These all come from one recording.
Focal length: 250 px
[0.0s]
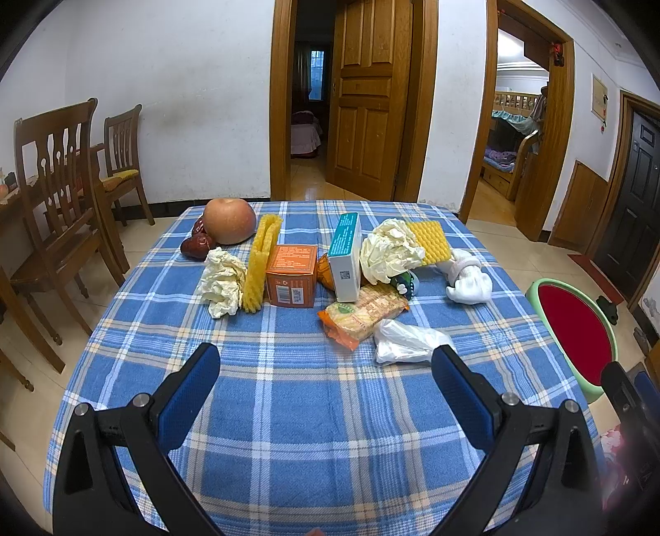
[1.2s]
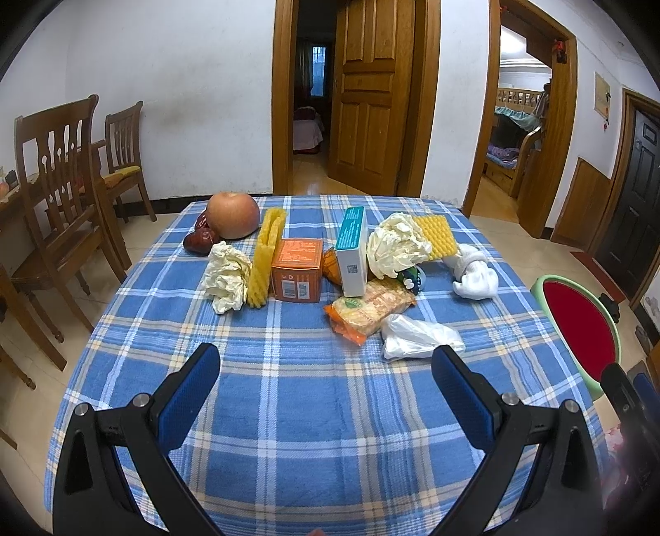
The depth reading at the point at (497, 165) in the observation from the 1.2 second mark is two thousand nine hundred seventy-three millimetres.
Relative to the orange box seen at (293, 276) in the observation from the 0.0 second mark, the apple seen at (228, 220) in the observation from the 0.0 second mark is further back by eighty-four millimetres.
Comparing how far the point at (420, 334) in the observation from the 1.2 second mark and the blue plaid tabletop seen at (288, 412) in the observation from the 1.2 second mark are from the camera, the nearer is the blue plaid tabletop seen at (288, 412) in the observation from the 1.2 second mark.
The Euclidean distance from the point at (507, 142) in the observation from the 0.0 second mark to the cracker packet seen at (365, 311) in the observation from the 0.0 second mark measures four thousand five hundred fourteen millimetres.
